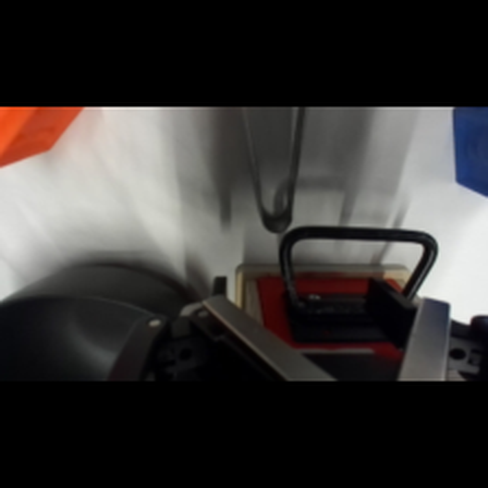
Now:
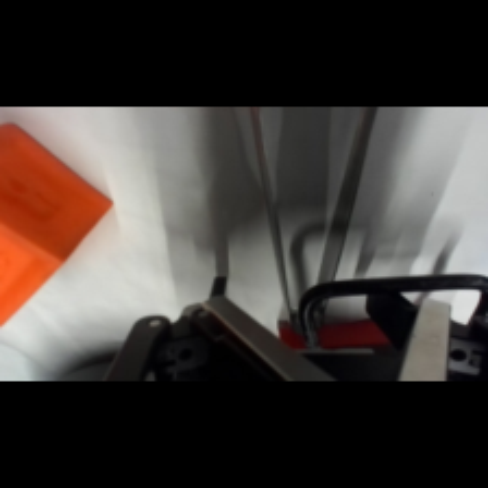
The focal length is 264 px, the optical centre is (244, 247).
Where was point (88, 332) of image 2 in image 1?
[72, 239]
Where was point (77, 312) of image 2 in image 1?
[62, 215]
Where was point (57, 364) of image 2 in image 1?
[41, 278]
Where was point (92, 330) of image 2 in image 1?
[76, 236]
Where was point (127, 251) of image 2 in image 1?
[110, 144]
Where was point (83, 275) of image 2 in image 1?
[69, 171]
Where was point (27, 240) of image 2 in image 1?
out of view
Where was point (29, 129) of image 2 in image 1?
out of view
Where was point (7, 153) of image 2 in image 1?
out of view
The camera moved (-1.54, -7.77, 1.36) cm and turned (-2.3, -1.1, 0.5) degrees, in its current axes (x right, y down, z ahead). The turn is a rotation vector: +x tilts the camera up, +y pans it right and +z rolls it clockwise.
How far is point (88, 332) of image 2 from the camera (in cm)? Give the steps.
Same point in image 1: (72, 239)
Lens distortion: small
With the camera's turn undone = (72, 239) rotated by (2.3, 1.1, -0.5) degrees = (79, 230)
Parallax in y = 230 - 332 = -102 px
Pixels from centre = 230 - 247 = -17 px
Depth = (focal length * move down - pixels from centre * move ahead) / parallax = (264 * (-7.77) - (-17) * 1.36) / (-102) = (-2051.28 - (-23.12)) / (-102) = -2028.16 / (-102) = 19.9 cm
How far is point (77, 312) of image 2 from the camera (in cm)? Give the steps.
Same point in image 1: (62, 215)
Lens distortion: small
With the camera's turn undone = (62, 215) rotated by (2.3, 1.1, -0.5) degrees = (68, 206)
Parallax in y = 206 - 312 = -106 px
Pixels from centre = 206 - 247 = -41 px
Depth = (focal length * move down - pixels from centre * move ahead) / parallax = (264 * (-7.77) - (-41) * 1.36) / (-106) = (-2051.28 - (-55.76)) / (-106) = -1995.52 / (-106) = 18.8 cm
